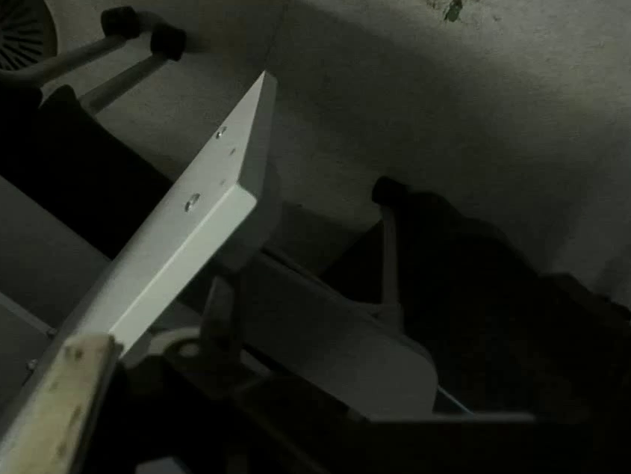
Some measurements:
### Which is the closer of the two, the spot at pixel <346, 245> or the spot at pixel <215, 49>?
The spot at pixel <215, 49> is closer to the camera.

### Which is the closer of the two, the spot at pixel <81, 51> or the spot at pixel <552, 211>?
The spot at pixel <81, 51> is closer to the camera.

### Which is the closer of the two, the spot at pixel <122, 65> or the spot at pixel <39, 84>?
The spot at pixel <39, 84> is closer to the camera.

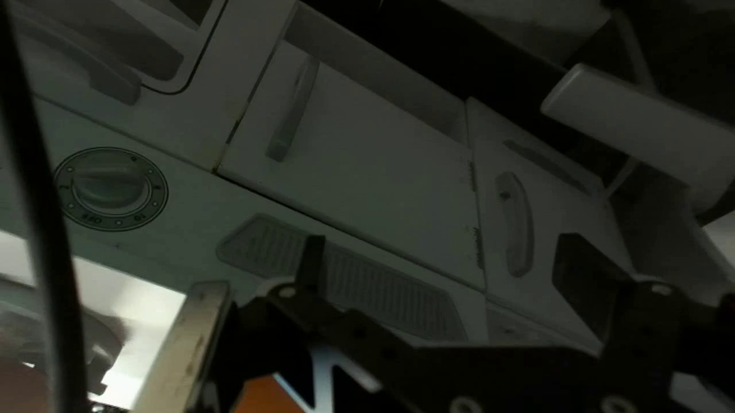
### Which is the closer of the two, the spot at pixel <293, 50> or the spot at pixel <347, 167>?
The spot at pixel <347, 167> is closer to the camera.

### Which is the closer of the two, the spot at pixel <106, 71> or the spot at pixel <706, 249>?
The spot at pixel <106, 71> is closer to the camera.

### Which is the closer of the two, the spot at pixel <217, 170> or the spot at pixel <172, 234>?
The spot at pixel <172, 234> is closer to the camera.

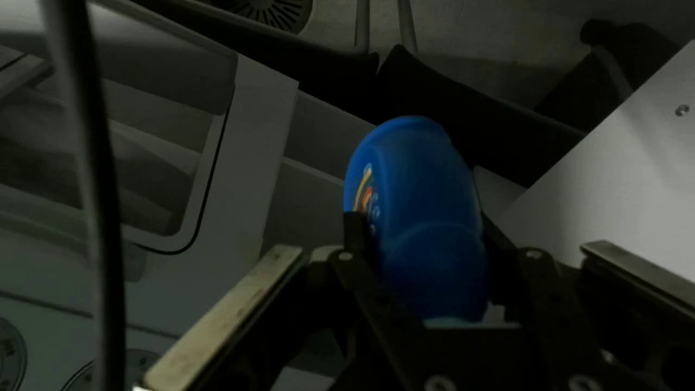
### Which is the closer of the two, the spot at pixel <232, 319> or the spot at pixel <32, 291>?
The spot at pixel <232, 319> is closer to the camera.

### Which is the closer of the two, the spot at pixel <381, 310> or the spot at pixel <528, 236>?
The spot at pixel <381, 310> is closer to the camera.

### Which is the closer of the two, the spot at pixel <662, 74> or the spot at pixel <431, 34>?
The spot at pixel <662, 74> is closer to the camera.

